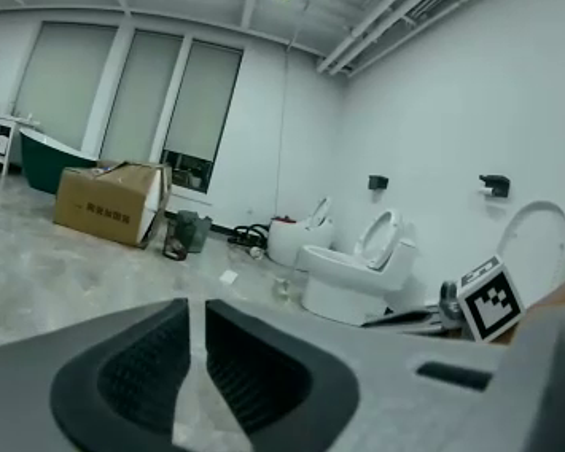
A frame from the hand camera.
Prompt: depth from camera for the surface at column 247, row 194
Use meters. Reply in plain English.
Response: The surface at column 247, row 194 lies at roughly 3.233 m from the camera.

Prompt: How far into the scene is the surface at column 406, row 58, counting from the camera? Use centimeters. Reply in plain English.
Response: The surface at column 406, row 58 appears at a camera distance of 218.5 cm.

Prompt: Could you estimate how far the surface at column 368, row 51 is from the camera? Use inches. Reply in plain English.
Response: The surface at column 368, row 51 appears at a camera distance of 108.8 in.

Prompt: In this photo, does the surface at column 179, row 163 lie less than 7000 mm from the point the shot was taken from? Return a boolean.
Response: true

